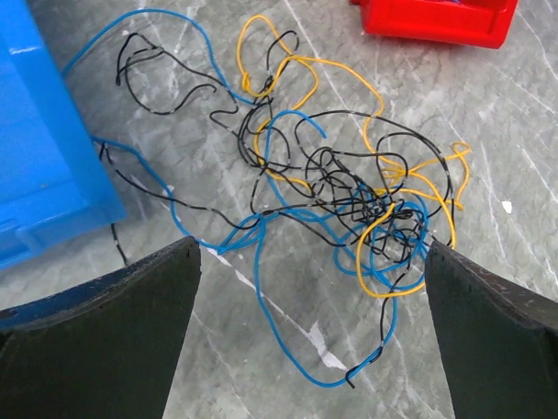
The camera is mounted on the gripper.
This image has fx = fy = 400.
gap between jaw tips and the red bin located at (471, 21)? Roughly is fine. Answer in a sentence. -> The red bin located at (471, 21) sits 252 mm from the gripper's fingertips.
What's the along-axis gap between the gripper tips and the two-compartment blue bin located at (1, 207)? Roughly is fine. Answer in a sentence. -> The gripper's remaining advance to be level with the two-compartment blue bin located at (1, 207) is 19 mm.
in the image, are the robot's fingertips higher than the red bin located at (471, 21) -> No.
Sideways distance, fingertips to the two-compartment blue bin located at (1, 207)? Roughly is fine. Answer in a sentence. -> Relative to the jaws, the side-to-side position of the two-compartment blue bin located at (1, 207) is 131 mm to the left.
